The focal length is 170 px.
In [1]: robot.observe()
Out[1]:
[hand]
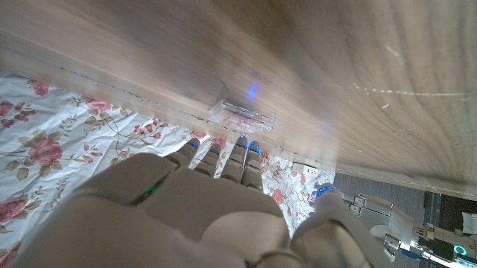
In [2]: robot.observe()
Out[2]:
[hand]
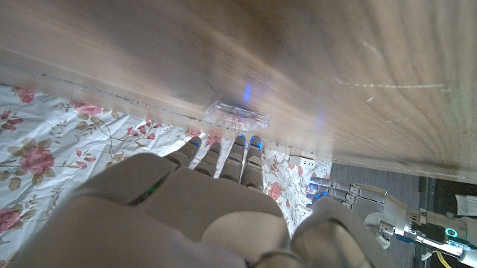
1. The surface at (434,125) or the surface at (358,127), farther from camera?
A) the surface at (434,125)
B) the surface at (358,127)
B
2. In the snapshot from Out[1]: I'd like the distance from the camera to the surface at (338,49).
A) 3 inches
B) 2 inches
A
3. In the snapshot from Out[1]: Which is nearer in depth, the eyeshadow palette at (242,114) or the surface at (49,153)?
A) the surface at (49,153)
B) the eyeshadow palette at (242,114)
B
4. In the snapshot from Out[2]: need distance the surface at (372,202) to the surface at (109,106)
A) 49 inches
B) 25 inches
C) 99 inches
B
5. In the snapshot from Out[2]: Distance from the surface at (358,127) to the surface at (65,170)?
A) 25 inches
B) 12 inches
A
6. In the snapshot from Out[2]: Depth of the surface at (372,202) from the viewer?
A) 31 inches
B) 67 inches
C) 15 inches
C
